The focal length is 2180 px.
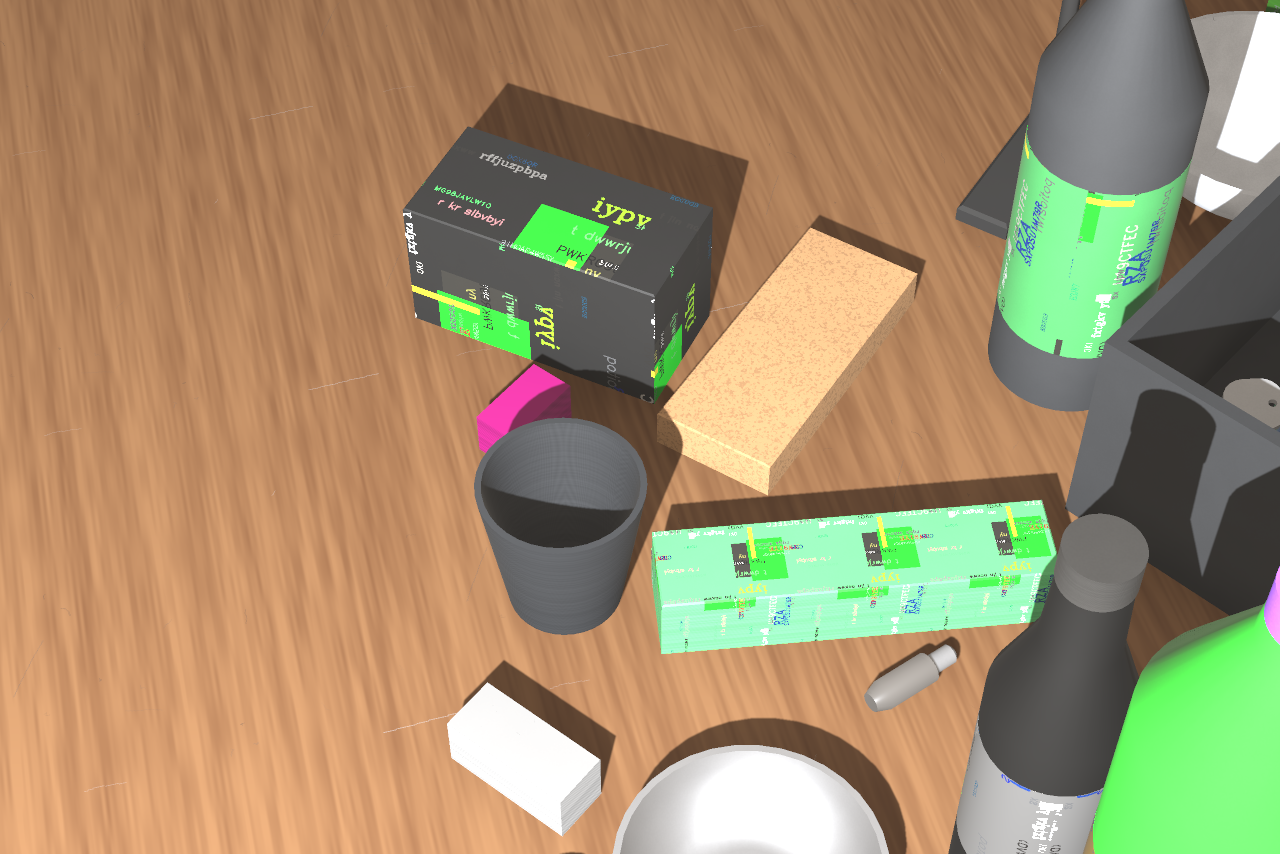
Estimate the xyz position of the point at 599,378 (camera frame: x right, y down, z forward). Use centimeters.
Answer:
(-2.0, -2.4, 110.0)

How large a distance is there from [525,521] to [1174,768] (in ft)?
1.33

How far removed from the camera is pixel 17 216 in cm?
118.3

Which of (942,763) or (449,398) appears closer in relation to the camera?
(942,763)

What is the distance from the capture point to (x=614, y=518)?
3.309 feet

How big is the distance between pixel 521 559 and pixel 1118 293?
0.31 metres

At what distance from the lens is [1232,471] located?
3.123 feet

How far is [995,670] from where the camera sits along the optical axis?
82.0 cm

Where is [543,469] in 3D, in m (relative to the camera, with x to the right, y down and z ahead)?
(-0.044, 0.020, 1.003)

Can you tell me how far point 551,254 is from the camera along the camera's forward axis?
105.2 cm

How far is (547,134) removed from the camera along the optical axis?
48.18 inches

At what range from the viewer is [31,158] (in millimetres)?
1212

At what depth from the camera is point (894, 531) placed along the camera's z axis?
1.00 meters

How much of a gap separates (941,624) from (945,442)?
0.11 metres

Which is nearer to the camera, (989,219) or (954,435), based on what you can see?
(954,435)

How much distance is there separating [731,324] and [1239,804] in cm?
48.1

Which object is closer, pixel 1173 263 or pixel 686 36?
pixel 1173 263
